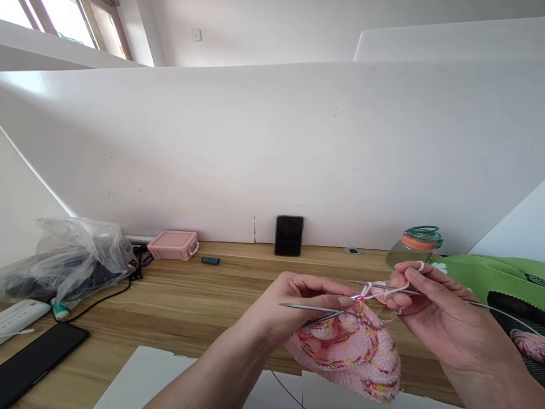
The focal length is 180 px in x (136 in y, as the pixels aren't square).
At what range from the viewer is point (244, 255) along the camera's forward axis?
549mm

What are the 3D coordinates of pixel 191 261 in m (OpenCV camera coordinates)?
(-0.241, 0.225, 0.508)

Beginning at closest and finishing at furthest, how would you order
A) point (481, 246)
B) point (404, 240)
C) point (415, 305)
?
point (415, 305) → point (404, 240) → point (481, 246)

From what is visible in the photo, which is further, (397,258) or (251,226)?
(251,226)

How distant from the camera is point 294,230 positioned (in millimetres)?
526

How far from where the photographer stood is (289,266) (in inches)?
19.95

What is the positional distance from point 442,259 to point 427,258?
0.089ft

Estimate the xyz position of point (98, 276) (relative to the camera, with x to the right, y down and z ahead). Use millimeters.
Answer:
(-406, 222, 382)

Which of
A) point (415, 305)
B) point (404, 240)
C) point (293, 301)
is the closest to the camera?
point (293, 301)

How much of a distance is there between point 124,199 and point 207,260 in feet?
1.839

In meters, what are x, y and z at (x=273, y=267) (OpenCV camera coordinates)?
(0.001, 0.234, 0.503)

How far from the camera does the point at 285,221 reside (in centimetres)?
52.2

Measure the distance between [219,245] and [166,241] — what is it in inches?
6.49

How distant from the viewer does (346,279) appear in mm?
458

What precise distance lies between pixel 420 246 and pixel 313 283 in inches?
16.18

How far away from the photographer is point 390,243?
60.6 cm

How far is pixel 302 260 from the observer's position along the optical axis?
1.751ft

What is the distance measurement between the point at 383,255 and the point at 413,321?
0.404 m

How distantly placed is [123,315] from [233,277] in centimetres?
24.4

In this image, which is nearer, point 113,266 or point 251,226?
point 113,266

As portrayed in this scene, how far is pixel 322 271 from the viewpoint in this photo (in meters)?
0.486

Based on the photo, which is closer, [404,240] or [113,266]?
[113,266]

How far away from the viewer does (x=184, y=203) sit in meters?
0.774
